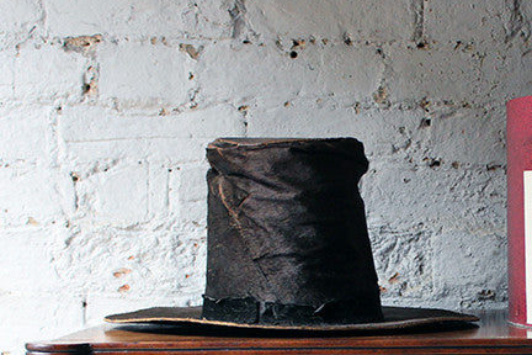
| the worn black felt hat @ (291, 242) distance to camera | 1.29 m. |
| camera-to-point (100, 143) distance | 1.61 m. |
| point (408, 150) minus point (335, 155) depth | 0.32 m. |
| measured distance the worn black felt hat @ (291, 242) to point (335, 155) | 0.08 m. |
